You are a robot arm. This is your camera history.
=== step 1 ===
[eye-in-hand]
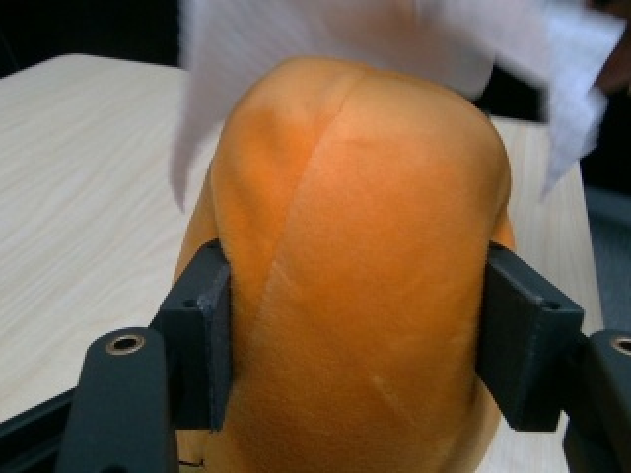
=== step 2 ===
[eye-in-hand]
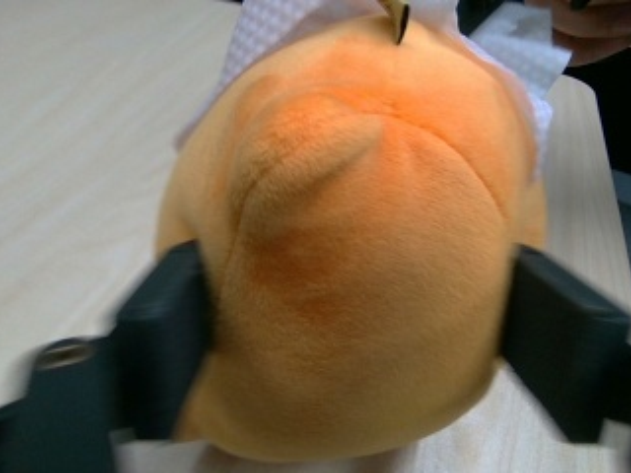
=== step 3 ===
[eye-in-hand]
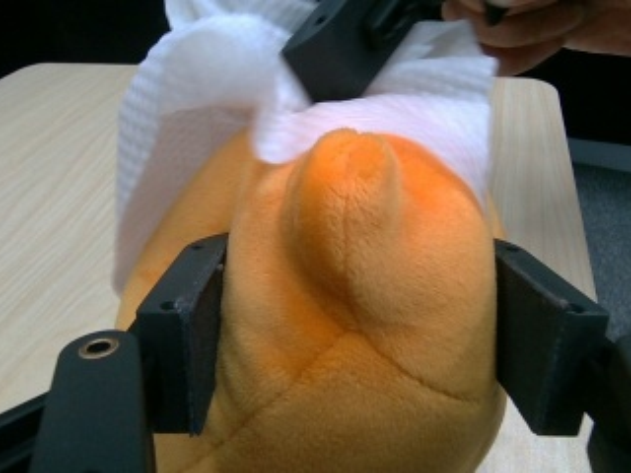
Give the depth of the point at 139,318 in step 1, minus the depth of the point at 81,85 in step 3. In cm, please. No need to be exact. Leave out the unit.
-23
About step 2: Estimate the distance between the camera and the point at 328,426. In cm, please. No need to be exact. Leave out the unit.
8
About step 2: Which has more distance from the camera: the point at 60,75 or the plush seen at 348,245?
point at 60,75
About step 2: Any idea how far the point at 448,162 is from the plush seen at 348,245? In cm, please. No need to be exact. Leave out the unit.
2
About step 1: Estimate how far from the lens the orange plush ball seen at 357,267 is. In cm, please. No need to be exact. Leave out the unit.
7
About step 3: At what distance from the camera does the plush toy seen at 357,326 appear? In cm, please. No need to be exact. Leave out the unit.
7
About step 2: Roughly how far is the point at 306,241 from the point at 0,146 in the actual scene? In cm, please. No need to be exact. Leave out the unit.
25
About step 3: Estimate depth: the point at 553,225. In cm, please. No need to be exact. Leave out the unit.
24
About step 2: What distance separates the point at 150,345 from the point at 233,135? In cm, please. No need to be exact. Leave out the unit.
4
